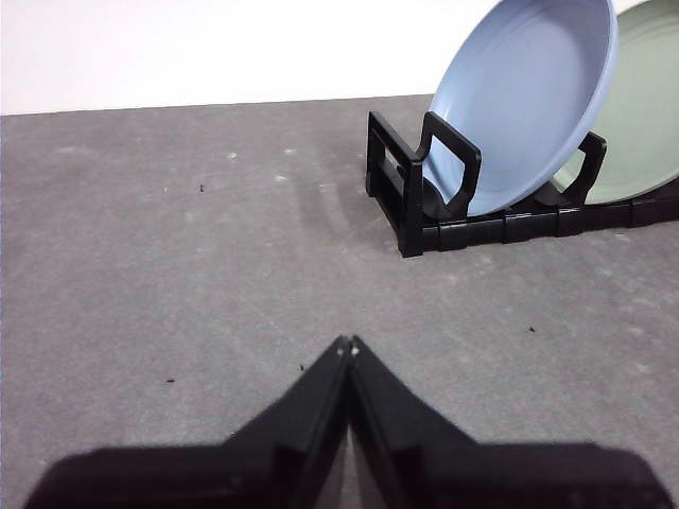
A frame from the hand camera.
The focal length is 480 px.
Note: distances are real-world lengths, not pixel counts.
The straight-line distance between the spot at 484,440 and the spot at 497,269 is fifteen centimetres.
Looking through the camera, the spot at 520,306 is about thirty-two centimetres away.
The depth gap between the spot at 484,440 and the farther spot at 497,269 is twelve centimetres.
The spot at 367,437 has a depth from the camera of nine centimetres.
The actual distance between the spot at 120,71 and the spot at 96,297 is close to forty-five centimetres.
The camera sees the spot at 589,153 at a depth of thirty-eight centimetres.
Looking through the camera, the spot at 96,297 is about thirty-three centimetres away.
From the viewpoint of this photo, the spot at 120,71 is sixty-six centimetres away.
